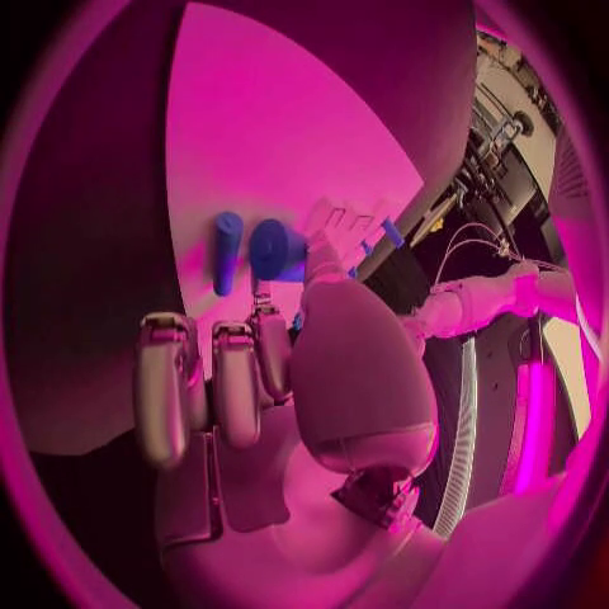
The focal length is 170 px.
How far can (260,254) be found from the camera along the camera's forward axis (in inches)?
4.23

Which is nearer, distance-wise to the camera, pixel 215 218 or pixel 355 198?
pixel 215 218

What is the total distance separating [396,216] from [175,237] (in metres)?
0.360

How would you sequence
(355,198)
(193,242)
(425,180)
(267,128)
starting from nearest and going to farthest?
(267,128)
(193,242)
(355,198)
(425,180)

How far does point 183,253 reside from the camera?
0.277 ft

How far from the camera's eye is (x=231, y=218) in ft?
0.273

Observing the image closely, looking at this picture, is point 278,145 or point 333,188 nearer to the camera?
point 278,145

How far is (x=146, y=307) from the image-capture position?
0.093 meters

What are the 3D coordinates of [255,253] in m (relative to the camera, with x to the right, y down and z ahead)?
(-0.030, -0.027, 0.110)

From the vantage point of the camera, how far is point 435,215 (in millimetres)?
1182

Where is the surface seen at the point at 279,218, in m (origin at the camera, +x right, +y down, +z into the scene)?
(-0.015, -0.050, 0.120)

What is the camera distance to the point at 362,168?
128mm

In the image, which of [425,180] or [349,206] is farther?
[425,180]

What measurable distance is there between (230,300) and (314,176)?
113 millimetres

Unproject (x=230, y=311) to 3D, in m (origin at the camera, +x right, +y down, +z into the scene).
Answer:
(-0.074, 0.007, 0.172)

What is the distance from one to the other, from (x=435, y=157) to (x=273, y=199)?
31.6 cm

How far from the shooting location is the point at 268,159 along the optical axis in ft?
0.257

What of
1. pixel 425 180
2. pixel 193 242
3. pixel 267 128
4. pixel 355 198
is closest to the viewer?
pixel 267 128

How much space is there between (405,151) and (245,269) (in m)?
0.202

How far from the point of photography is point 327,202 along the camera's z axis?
13.0 centimetres

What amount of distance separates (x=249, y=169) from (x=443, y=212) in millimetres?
1790

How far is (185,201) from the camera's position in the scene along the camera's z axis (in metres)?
0.065

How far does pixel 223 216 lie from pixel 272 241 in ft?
0.107
